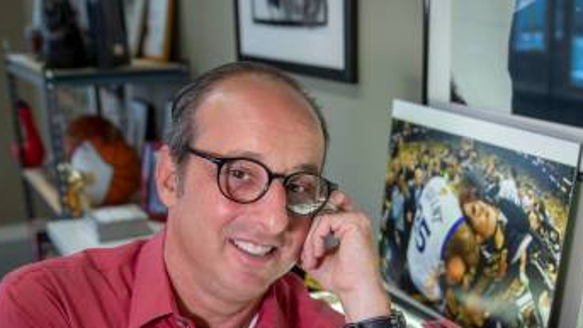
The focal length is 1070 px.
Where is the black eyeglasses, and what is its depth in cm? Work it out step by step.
Position in the image: (260, 179)
Endpoints: (189, 152), (328, 199)
Size in the image = sqrt((328 - 189)^2 + (199 - 152)^2) = 147 px
Real size: about 13.7 cm
Distance = focal length * real size / size in the image = 1070 * 13.7 / 147 = 99.7 cm
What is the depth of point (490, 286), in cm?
126.9
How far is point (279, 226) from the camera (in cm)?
98.2
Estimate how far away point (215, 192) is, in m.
0.986
